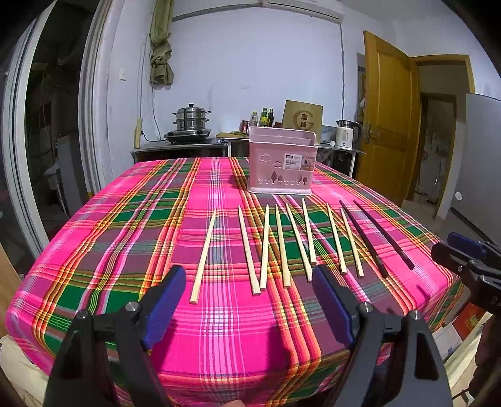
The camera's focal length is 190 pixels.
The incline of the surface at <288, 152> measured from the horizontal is 90°.
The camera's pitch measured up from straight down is 65°.
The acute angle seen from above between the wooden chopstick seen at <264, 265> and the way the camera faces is 4°.
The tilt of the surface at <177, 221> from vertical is 90°.
